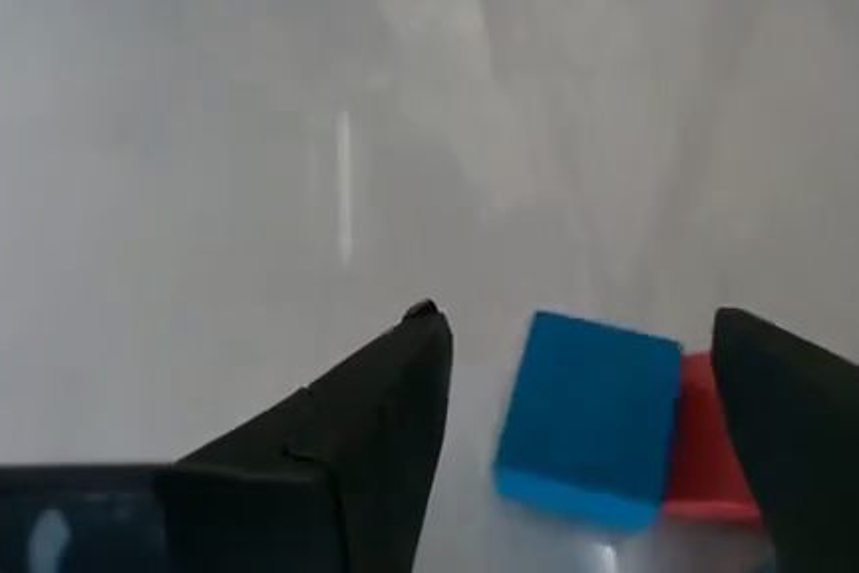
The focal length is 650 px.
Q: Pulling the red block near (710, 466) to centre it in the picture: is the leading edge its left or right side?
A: Left
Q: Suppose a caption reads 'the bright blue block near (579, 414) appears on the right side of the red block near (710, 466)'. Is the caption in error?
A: Yes
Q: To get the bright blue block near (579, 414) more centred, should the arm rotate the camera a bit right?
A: Yes
